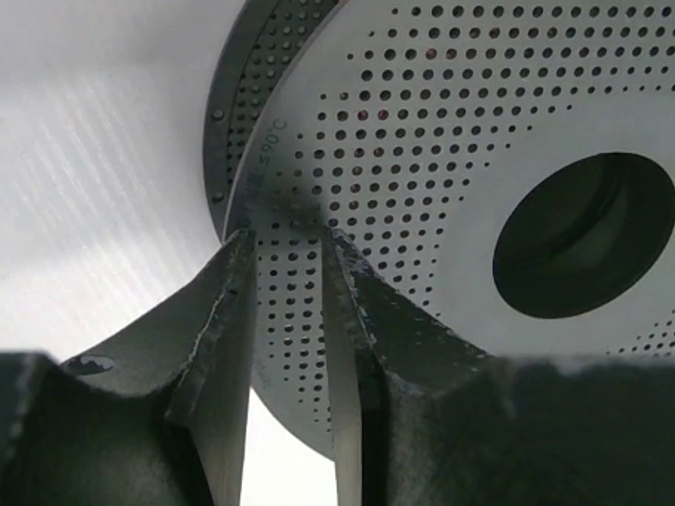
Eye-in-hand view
In camera coordinates, the dark grey two-flanged spool @ (650, 8) has a depth of 0.157 m.
The side offset from the fingertips to the dark grey two-flanged spool @ (650, 8) works out to 0.090 m to the right.
